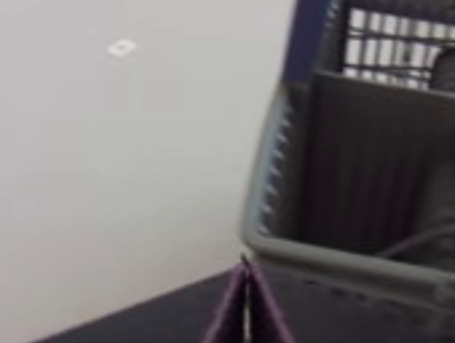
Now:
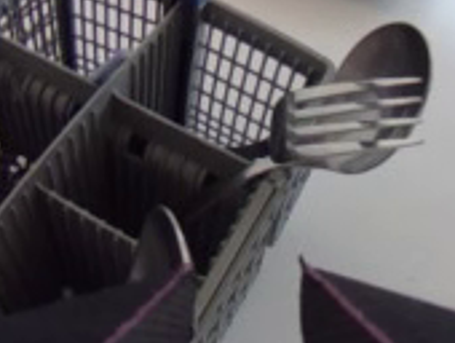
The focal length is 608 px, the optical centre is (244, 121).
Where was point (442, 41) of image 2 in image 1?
out of view
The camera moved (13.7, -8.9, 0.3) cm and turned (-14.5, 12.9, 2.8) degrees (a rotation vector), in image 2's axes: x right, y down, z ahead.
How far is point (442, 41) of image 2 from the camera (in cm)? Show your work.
In image 1: out of view, so can't triangulate
Estimated depth ≈ 45.2 cm
